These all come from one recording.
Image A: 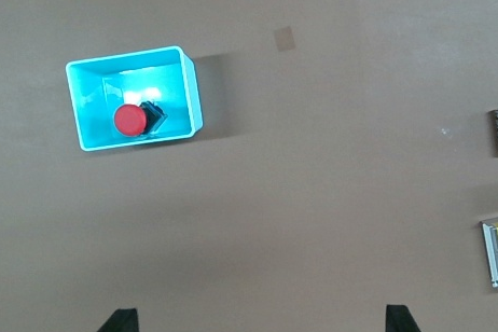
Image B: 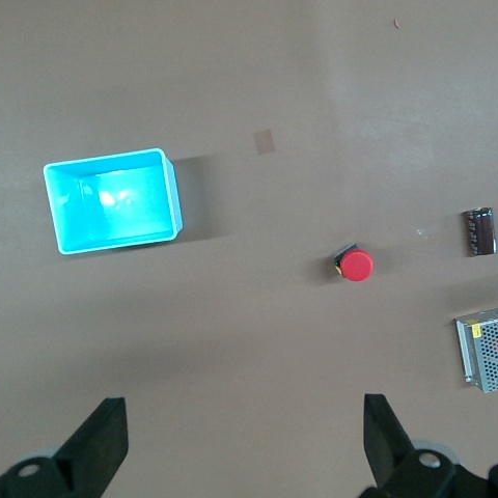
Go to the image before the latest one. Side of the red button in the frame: left.
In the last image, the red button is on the right.
